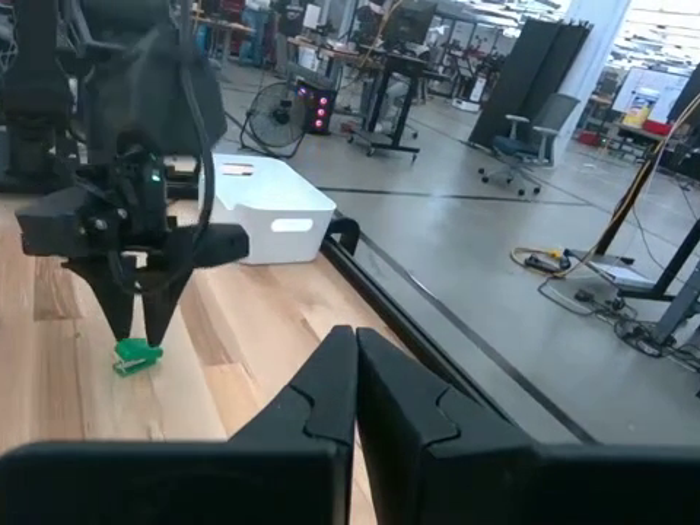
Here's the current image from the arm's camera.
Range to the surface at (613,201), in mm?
5223 mm
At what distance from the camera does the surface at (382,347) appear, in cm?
9.2 cm
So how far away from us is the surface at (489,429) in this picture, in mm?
62 mm
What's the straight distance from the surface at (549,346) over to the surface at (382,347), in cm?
259.2 cm
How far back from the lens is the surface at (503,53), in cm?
535.6 cm
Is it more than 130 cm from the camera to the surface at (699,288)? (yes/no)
Yes
